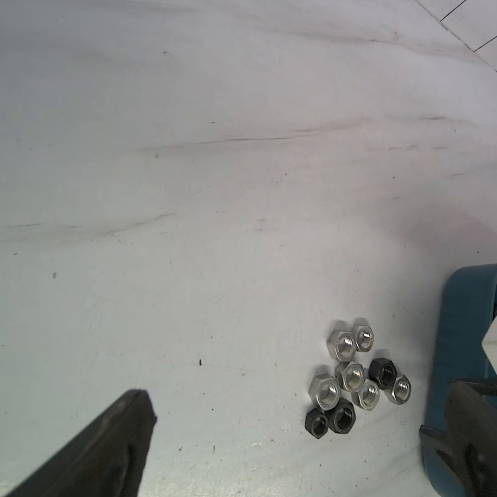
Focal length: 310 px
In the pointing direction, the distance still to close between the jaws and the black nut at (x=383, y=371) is 14.9 cm.
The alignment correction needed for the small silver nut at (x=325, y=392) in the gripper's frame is 3.5 cm right and 16.1 cm down.
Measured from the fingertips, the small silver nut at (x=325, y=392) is 20.4 cm away.
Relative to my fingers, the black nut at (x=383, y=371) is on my right.
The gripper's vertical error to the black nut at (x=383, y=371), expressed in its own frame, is 17.2 cm down.
